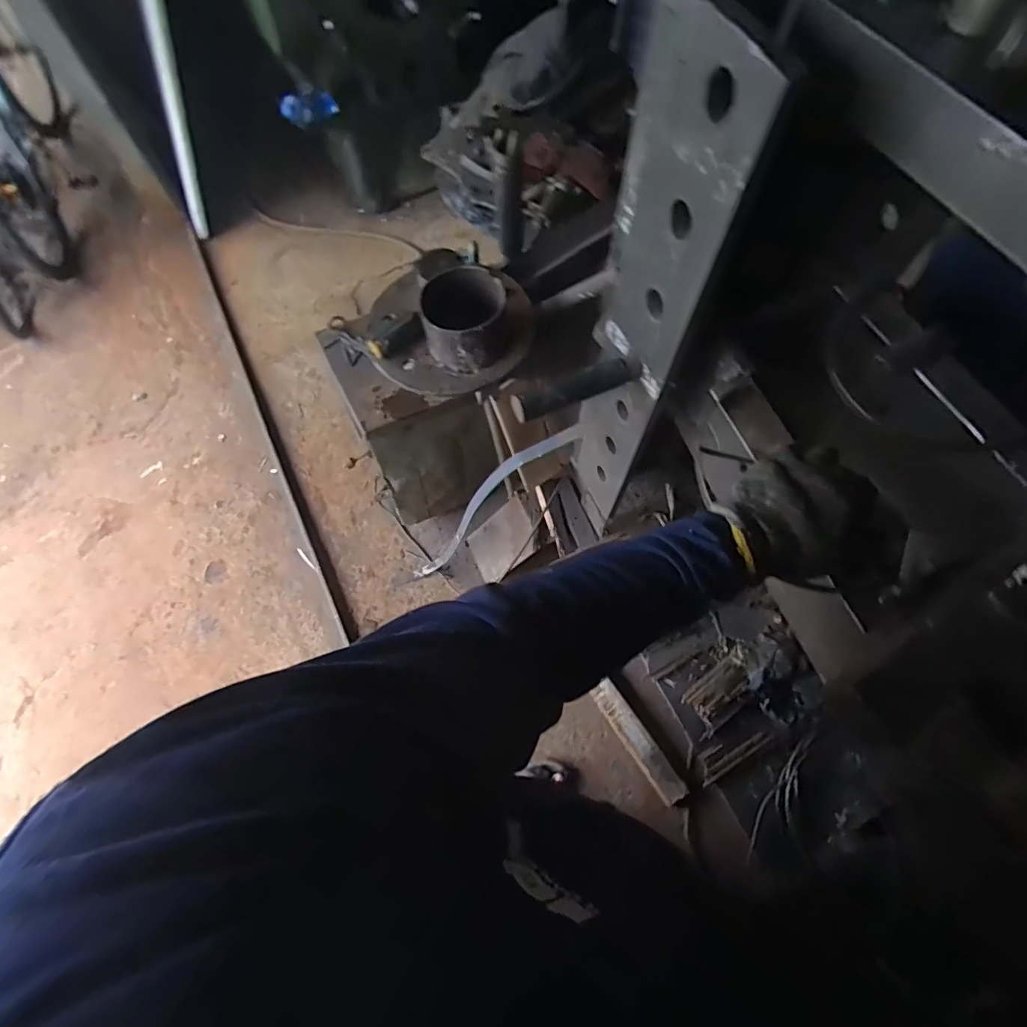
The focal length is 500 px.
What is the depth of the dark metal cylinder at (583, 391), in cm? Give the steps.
Opposite edges: (514, 413), (640, 362)
Physical size ≈ 16.1 cm
Size in pixels = √((640 − 514)² + (413 − 362)²) = 136 px
Distance = focal length × physical size / size in pixels = 500 × 16.1 / 136 = 59.2 cm
